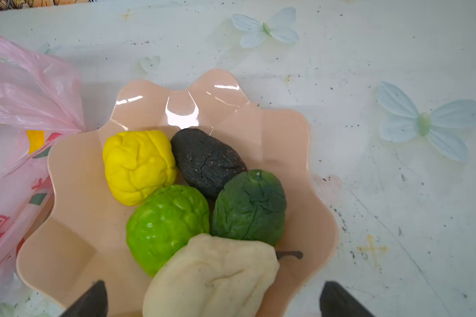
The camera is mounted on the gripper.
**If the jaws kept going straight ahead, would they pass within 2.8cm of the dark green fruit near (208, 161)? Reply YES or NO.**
YES

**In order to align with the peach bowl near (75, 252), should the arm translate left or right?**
left

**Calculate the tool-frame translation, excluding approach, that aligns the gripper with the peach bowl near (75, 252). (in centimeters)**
left 11.9 / down 7.4

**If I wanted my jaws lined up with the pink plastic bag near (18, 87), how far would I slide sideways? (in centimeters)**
left 19.7

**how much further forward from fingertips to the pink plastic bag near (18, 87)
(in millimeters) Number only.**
190

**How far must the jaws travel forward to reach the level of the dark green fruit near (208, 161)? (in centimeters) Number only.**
13.2

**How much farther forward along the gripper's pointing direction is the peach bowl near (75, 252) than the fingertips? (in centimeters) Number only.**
9.2

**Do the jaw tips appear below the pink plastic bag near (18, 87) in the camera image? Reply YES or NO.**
YES

